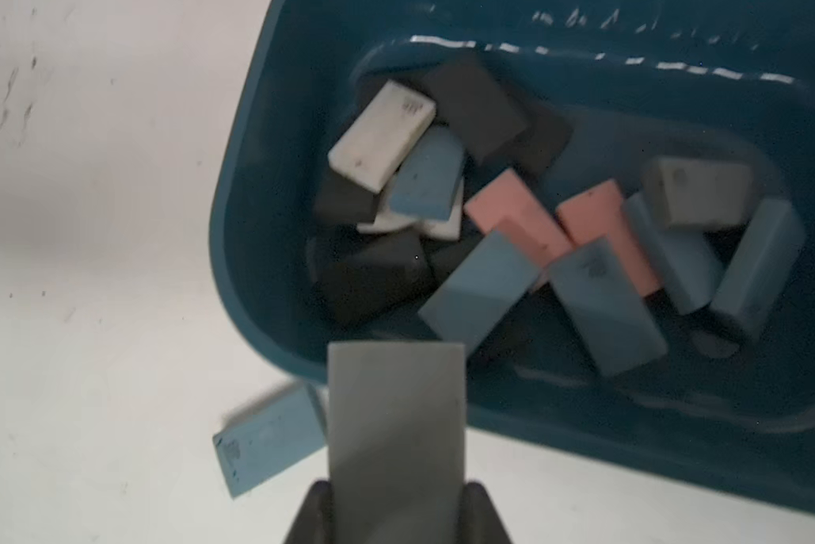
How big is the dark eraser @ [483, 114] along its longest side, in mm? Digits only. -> 45
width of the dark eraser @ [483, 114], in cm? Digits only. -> 3
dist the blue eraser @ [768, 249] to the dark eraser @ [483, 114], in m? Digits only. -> 0.11
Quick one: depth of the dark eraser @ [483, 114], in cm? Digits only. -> 22
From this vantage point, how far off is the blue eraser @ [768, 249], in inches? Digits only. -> 7
